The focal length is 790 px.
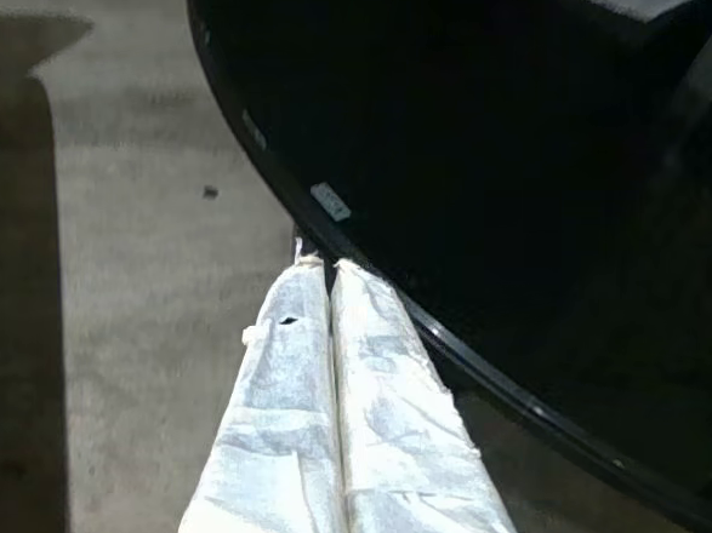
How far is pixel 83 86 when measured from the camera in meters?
1.078

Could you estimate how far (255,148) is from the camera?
1.429 feet

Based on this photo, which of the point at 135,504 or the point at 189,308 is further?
the point at 189,308

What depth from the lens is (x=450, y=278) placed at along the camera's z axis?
398 millimetres

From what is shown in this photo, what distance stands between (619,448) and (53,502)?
54.7 centimetres

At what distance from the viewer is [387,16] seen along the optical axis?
0.534 m

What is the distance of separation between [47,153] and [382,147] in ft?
2.227

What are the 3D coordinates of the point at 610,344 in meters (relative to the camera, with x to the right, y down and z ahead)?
(0.119, 0.038, 0.392)

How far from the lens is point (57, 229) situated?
0.908 m

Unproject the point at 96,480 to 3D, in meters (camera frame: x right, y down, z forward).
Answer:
(-0.252, 0.207, 0.722)

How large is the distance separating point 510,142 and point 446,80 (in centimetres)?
6.0

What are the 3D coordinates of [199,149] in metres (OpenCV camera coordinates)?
(-0.211, -0.154, 1.040)

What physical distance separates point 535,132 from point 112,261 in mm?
569

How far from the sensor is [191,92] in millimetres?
1105

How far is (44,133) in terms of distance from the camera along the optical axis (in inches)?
39.61

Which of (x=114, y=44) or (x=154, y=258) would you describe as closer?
(x=154, y=258)

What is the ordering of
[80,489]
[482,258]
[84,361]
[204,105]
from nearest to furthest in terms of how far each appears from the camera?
[482,258] → [80,489] → [84,361] → [204,105]

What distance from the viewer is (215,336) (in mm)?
858

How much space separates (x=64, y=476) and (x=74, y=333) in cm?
16.9

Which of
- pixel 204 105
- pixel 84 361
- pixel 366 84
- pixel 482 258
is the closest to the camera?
pixel 482 258

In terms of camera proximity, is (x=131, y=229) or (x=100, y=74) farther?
(x=100, y=74)

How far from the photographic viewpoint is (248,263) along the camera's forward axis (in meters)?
0.933

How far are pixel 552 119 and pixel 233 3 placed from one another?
0.695ft
